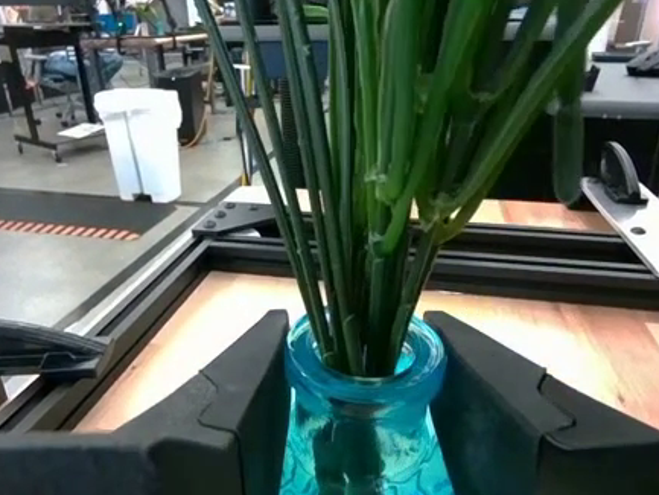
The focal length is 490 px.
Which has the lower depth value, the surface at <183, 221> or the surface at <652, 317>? the surface at <652, 317>
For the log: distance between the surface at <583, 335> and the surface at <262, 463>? 0.250m
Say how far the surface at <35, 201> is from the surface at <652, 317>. 3.166m
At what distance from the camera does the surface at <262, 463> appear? 0.072m
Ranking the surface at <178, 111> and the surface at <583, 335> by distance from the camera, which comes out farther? the surface at <178, 111>
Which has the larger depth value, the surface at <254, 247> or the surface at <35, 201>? the surface at <35, 201>
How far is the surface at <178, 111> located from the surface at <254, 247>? 2.618m
